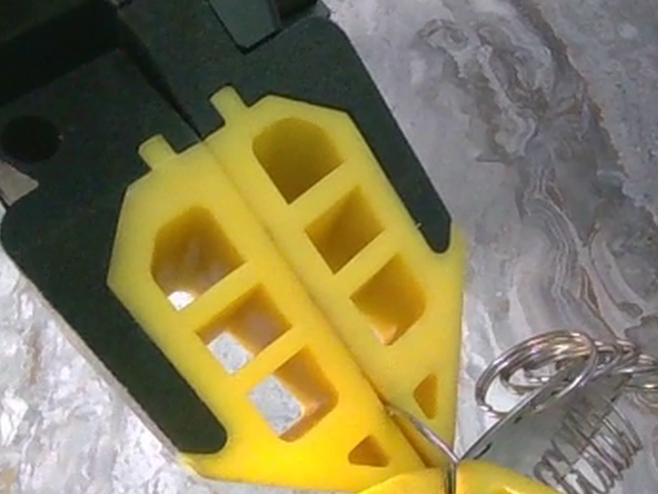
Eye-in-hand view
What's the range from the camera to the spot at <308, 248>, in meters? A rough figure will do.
0.10 meters
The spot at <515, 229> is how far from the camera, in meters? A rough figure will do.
0.33 meters
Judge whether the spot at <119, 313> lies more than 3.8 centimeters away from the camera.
yes
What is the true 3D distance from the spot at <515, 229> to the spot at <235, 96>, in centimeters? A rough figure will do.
25 centimeters
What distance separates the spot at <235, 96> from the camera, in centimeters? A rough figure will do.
10 centimeters
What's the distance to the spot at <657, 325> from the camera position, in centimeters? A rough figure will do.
30 centimeters
